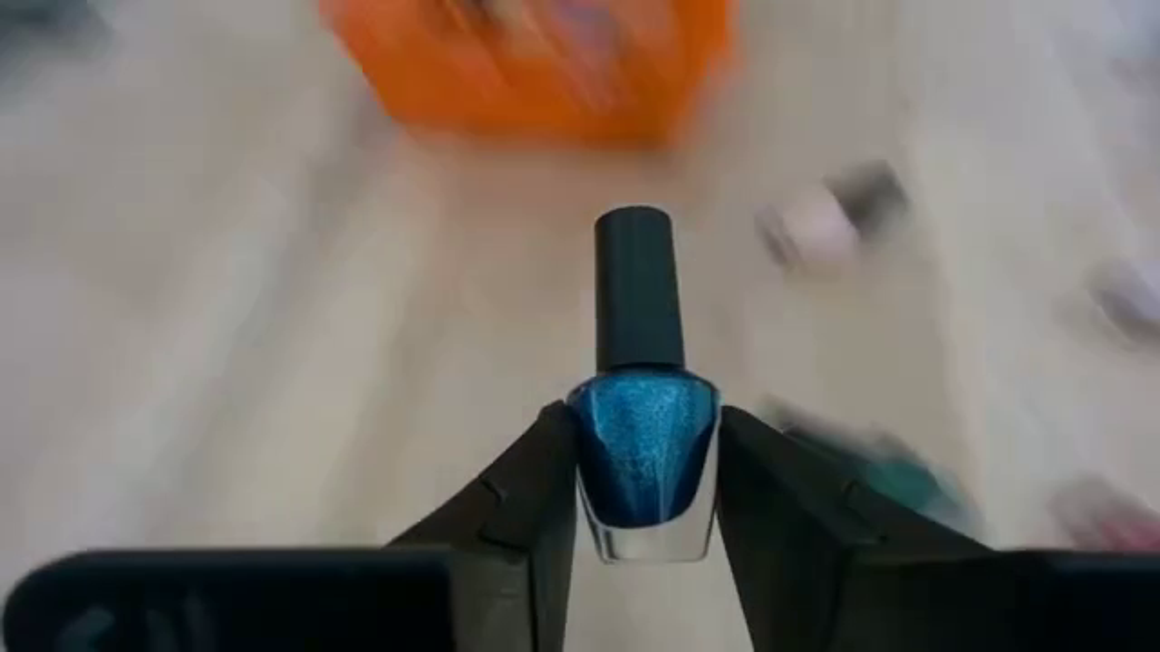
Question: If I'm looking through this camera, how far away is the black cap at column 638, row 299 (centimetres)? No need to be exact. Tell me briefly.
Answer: The black cap at column 638, row 299 sits 10 cm from the camera.

